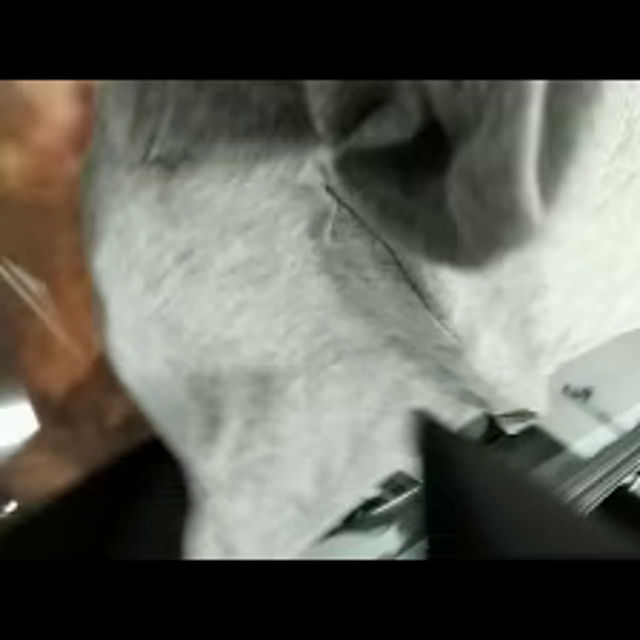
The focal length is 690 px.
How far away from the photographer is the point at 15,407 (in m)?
0.152

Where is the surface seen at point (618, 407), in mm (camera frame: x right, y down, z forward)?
(247, 59, 529)

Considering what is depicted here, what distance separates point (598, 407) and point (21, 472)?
453 mm

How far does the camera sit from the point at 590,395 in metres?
0.479

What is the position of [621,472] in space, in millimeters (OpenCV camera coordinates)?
(302, 133, 642)

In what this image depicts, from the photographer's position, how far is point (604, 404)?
1.656 ft

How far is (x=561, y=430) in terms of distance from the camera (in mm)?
471

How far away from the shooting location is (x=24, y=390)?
0.149 m

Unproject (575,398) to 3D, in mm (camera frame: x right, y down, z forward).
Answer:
(187, 46, 463)

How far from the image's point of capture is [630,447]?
64.4cm

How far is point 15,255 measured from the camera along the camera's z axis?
0.427ft

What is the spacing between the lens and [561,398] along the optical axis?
0.447 metres

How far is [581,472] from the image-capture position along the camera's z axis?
0.565 m
